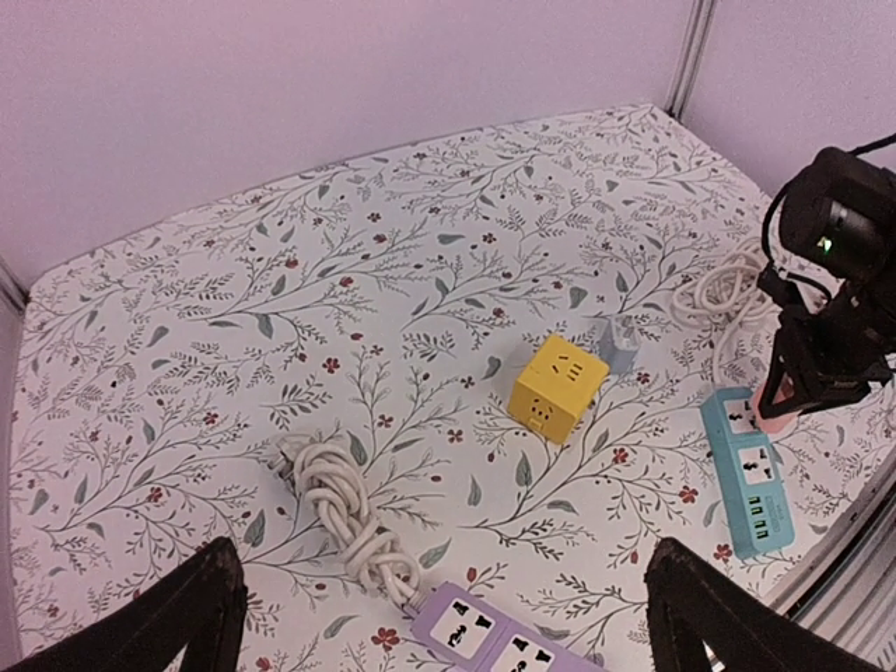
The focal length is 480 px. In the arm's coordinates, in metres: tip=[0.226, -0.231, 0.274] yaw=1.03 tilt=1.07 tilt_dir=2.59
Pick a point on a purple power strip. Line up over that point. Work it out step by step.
Purple power strip: at (455, 623)
Spot straight below the gripper: (433, 617)
Offset right in the picture ≈ 0.015 m
Offset up in the picture ≈ -0.005 m
Picture right, in the arm's axes = (cos(yaw), sin(yaw)) = (cos(1.03), sin(1.03)) = (0.515, 0.857)
Picture up, in the arm's axes = (-sin(yaw), cos(yaw)) = (-0.857, 0.515)
Move = offset right × picture right + offset up × picture up = 0.015 × (0.515, 0.857) + (-0.005) × (-0.857, 0.515) = (0.012, 0.010) m
Target = tip + move = (0.226, -0.231) + (0.012, 0.010) = (0.238, -0.221) m
Length of the move = √(0.012² + 0.010²) = 0.016 m
Lined up before the move (within 0.02 m)? 0.016 < 0.02, so yes
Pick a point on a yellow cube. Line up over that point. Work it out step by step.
Yellow cube: at (555, 388)
Spot straight below the gripper: (433, 617)
Offset right in the picture ≈ 0.091 m
Offset up in the picture ≈ 0.168 m
Picture right, in the arm's axes = (cos(yaw), sin(yaw)) = (cos(1.03), sin(1.03)) = (0.515, 0.857)
Picture up, in the arm's axes = (-sin(yaw), cos(yaw)) = (-0.857, 0.515)
Move = offset right × picture right + offset up × picture up = 0.091 × (0.515, 0.857) + 0.168 × (-0.857, 0.515) = (-0.097, 0.165) m
Target = tip + move = (0.226, -0.231) + (-0.097, 0.165) = (0.129, -0.066) m
Length of the move = √((-0.097)² + 0.165²) = 0.191 m
Lined up before the move (within 0.02 m)? 0.191 ≥ 0.02, so no
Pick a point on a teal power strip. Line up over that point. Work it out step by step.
Teal power strip: at (753, 497)
Spot straight below the gripper: (433, 617)
Offset right in the picture ≈ 0.270 m
Offset up in the picture ≈ 0.071 m
Picture right, in the arm's axes = (cos(yaw), sin(yaw)) = (cos(1.03), sin(1.03)) = (0.515, 0.857)
Picture up, in the arm's axes = (-sin(yaw), cos(yaw)) = (-0.857, 0.515)
Move = offset right × picture right + offset up × picture up = 0.270 × (0.515, 0.857) + 0.071 × (-0.857, 0.515) = (0.078, 0.268) m
Target = tip + move = (0.226, -0.231) + (0.078, 0.268) = (0.304, 0.037) m
Length of the move = √(0.078² + 0.268²) = 0.279 m
Lined up before the move (within 0.02 m)? 0.279 ≥ 0.02, so no
